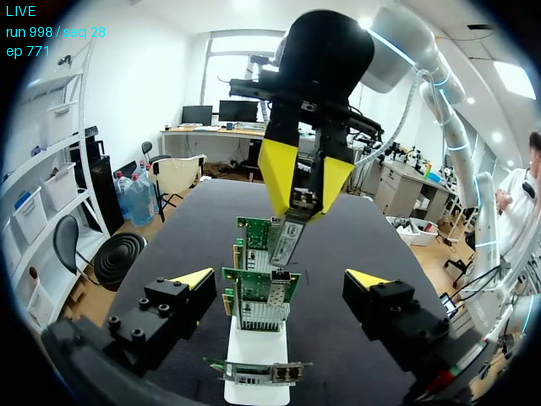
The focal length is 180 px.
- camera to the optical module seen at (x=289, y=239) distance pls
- 12.4 centimeters
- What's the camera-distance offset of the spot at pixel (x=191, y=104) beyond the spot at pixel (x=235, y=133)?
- 46.8 centimeters
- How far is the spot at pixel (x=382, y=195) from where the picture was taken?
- 187.2 centimeters
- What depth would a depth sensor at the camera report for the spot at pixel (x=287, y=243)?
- 12.6 centimeters
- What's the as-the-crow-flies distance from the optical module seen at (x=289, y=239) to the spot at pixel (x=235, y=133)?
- 230.2 centimeters
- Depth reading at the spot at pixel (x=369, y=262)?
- 36.6 centimeters
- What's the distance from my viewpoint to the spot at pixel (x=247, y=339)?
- 19.2 centimeters
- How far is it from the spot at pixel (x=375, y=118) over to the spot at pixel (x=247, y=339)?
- 329.8 centimeters
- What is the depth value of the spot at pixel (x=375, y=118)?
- 245.9 centimeters
